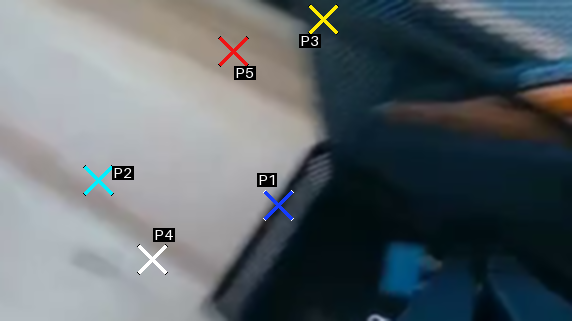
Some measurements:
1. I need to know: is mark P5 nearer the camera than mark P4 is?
No
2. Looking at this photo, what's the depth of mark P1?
0.192 m
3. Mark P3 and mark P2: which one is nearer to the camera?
Mark P3
